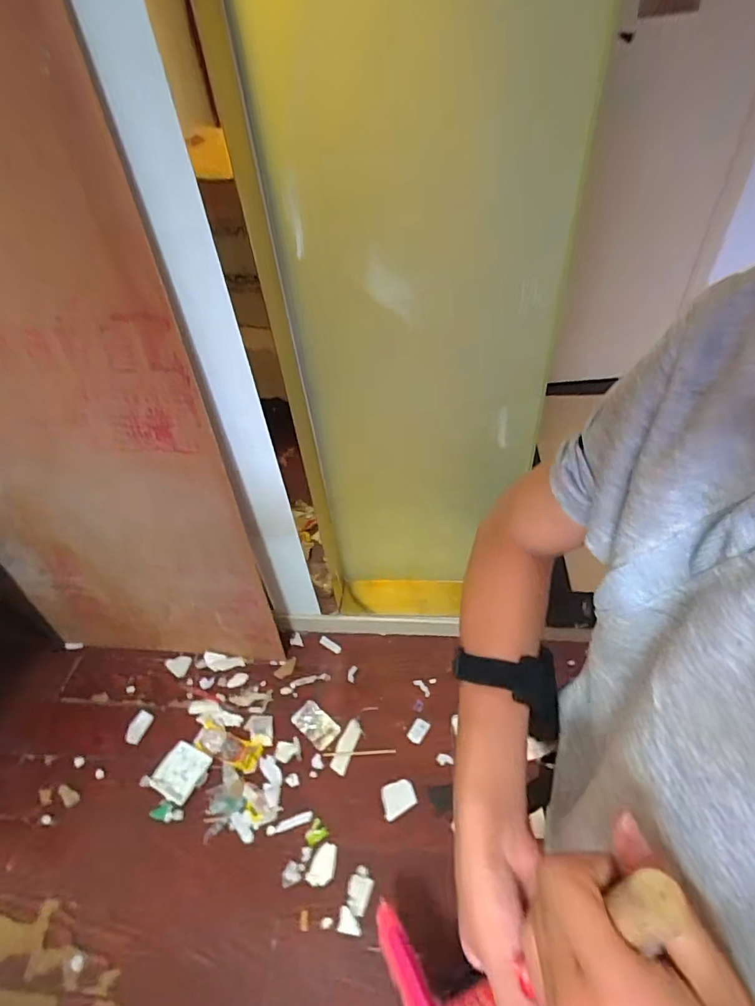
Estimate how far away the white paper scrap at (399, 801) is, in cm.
124.7
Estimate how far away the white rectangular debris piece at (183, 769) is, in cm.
132.4
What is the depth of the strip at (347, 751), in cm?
135.2
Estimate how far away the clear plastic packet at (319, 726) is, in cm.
139.9
